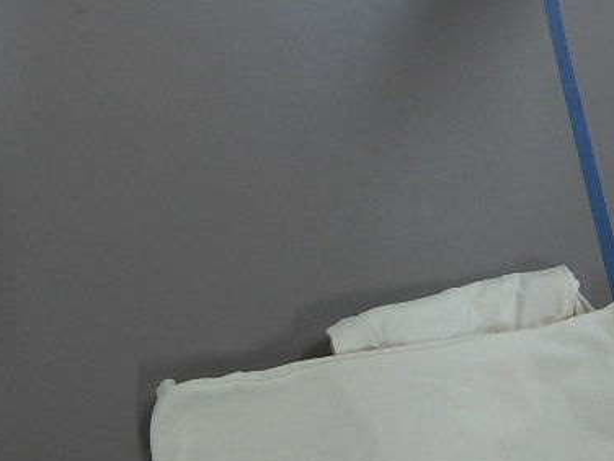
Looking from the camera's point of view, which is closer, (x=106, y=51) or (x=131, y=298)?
(x=131, y=298)

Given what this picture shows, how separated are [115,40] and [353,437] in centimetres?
22.7

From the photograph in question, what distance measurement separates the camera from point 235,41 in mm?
400

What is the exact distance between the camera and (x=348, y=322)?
365 millimetres

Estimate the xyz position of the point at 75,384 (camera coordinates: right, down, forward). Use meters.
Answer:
(-0.100, 0.067, 0.327)

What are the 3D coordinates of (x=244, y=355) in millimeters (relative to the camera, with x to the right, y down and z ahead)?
(-29, 57, 351)

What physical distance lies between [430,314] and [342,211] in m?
0.067

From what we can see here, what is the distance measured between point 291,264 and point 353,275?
32 mm

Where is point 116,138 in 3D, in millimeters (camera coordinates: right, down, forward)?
(-93, -45, 367)

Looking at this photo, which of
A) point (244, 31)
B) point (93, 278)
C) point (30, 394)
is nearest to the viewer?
point (30, 394)

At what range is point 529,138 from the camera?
16.90 inches

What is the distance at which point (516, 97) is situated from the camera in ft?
1.431

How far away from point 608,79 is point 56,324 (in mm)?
342

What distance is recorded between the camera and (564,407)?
0.379 metres

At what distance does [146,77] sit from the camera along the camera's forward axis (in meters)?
0.380

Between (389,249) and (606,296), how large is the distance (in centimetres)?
12.1

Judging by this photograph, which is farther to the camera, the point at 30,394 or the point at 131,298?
the point at 131,298

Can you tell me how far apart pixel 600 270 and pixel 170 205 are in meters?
0.230

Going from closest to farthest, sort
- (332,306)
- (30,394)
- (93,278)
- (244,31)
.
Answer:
(30,394), (93,278), (332,306), (244,31)

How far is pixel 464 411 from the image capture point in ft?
1.198

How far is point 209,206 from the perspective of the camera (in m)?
0.368

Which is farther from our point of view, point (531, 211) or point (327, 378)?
point (531, 211)

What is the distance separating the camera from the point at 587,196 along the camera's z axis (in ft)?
1.398
